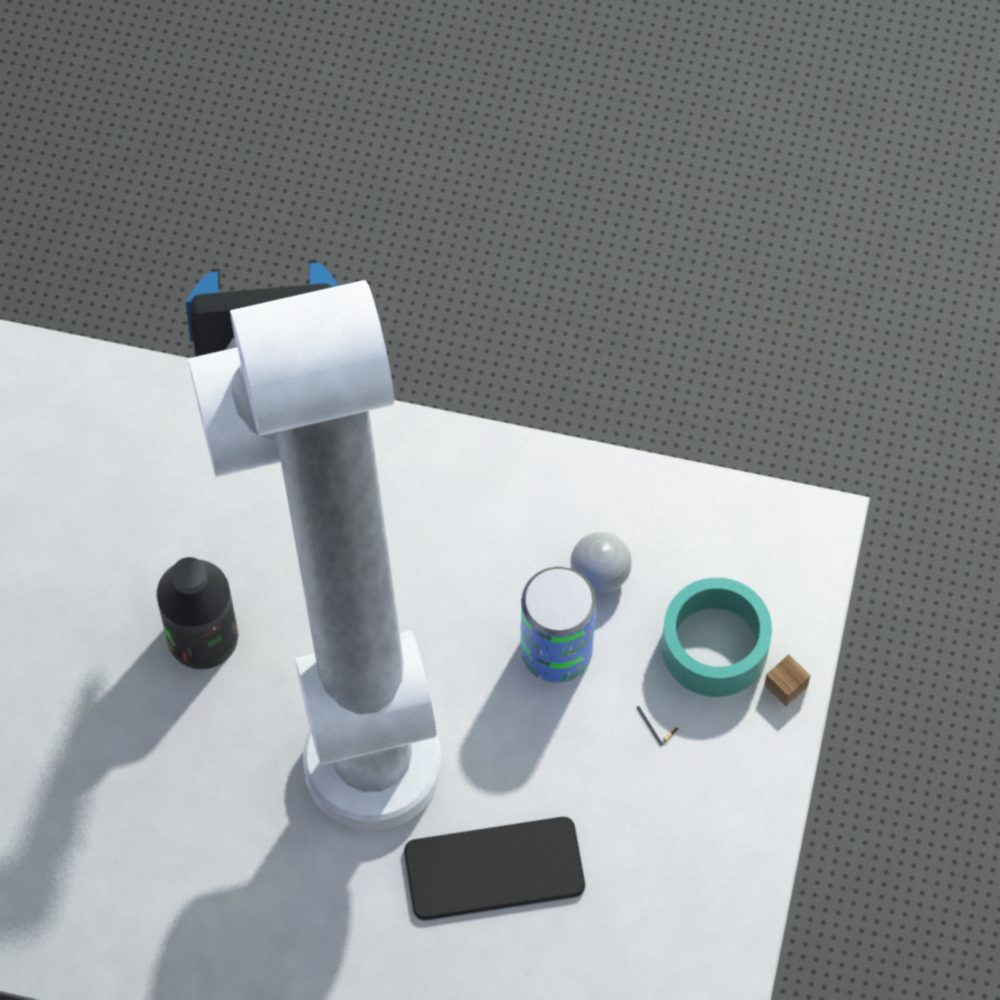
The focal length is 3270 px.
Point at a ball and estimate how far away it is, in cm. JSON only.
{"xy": [602, 561], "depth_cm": 295.7}
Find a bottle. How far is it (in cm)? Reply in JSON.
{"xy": [197, 613], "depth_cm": 287.1}
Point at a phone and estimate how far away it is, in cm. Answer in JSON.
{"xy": [494, 868], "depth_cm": 288.7}
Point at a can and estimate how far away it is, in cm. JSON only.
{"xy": [557, 624], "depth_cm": 286.0}
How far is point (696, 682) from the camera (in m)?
2.940
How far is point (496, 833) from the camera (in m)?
2.901
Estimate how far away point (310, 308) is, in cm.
236.5
